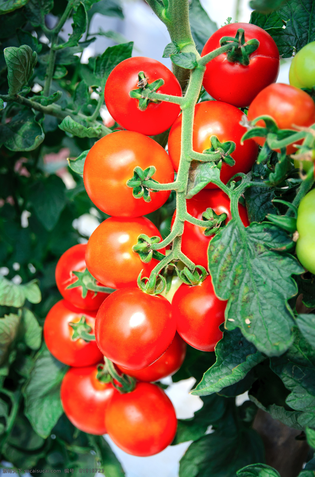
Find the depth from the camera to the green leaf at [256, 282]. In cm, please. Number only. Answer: 23.5
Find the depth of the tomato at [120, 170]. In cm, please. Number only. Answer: 26.0
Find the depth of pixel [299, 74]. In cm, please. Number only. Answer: 23.1
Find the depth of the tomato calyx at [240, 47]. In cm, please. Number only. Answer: 24.6
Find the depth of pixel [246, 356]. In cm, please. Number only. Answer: 25.6
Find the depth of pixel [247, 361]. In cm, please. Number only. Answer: 25.1
